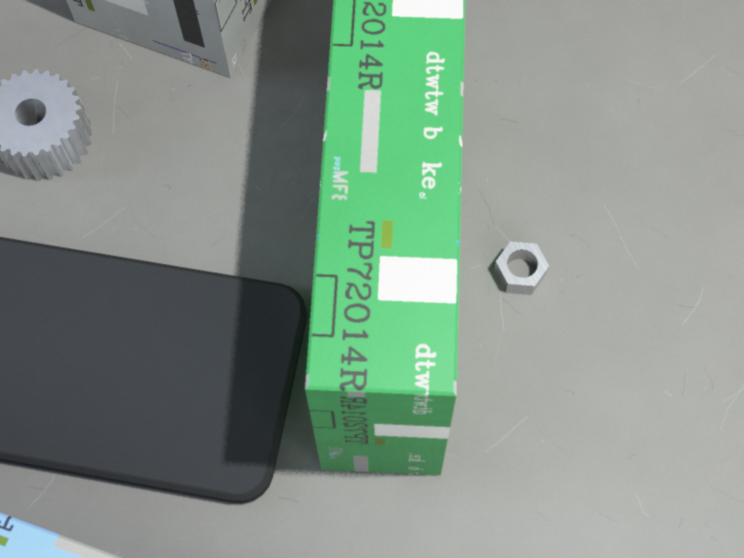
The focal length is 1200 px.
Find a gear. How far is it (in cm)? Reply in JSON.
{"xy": [41, 126], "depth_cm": 42.6}
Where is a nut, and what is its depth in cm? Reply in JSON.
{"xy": [524, 254], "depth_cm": 42.1}
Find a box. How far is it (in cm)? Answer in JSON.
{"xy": [388, 238], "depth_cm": 32.8}
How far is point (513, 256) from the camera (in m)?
0.42
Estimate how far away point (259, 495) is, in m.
0.39
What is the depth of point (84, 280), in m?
0.41
